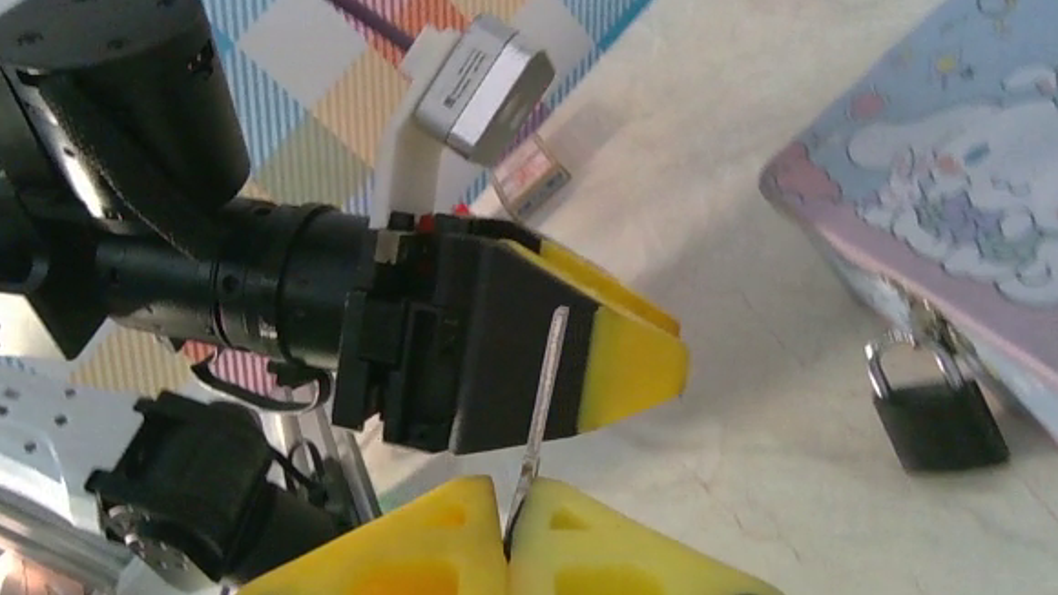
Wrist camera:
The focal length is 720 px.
Query: From this photo, how wide is the padlock at (x=938, y=422)? Report lengths in centimeters.
Result: 3.2
Query: What's the depth to the padlock at (x=938, y=422)? Report lengths in centimeters.
Result: 22.9
